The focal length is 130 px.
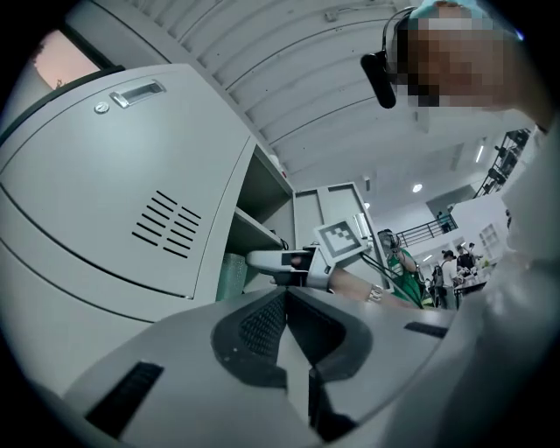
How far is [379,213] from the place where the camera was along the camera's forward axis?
5514mm

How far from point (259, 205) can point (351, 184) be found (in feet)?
1.34

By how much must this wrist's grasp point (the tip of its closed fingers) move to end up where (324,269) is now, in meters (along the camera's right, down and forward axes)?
(0.051, 0.009, 0.061)

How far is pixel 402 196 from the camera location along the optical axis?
14.354 feet

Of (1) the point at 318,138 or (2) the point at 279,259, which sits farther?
(1) the point at 318,138

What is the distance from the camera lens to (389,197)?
4519 mm

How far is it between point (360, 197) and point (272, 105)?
4.099ft

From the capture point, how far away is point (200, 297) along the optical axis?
0.13m

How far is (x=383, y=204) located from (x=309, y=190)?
6210 millimetres

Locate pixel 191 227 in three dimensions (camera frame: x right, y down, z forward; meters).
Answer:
(-0.112, 0.004, 0.146)

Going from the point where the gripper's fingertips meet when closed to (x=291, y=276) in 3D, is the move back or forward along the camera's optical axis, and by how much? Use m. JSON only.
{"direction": "forward", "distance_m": 0.125}

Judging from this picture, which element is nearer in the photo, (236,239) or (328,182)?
(236,239)

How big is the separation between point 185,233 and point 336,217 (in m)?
0.42

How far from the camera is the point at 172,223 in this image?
0.13m

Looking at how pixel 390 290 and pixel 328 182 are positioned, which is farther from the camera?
pixel 328 182

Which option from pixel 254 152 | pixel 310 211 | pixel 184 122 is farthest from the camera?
pixel 310 211

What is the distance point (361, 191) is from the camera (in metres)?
4.54

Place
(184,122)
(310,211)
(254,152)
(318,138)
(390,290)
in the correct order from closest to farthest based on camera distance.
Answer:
(184,122) → (390,290) → (254,152) → (310,211) → (318,138)

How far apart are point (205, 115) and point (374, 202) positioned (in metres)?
6.28

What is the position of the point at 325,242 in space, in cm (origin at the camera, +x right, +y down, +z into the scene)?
(6.5, 2.9, 18.9)

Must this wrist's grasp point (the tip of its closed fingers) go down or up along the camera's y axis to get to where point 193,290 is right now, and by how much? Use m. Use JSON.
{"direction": "down", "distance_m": 0.022}

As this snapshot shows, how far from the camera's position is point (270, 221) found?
55.1cm

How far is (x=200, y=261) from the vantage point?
144 mm

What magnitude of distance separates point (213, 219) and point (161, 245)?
8.1cm

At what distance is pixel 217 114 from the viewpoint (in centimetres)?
24.0

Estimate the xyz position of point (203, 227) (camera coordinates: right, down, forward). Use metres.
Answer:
(-0.104, 0.005, 0.161)

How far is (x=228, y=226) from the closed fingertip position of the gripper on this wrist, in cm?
13.7
